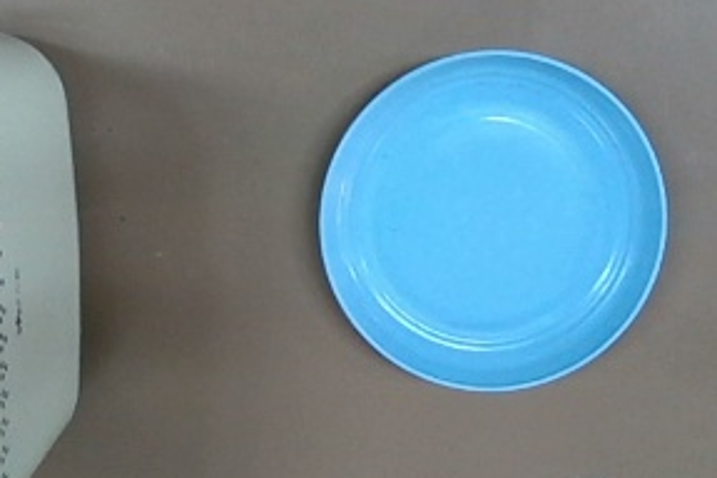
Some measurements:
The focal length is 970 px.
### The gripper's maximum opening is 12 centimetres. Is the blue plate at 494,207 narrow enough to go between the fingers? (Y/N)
N

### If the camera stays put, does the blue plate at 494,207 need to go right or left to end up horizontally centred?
left

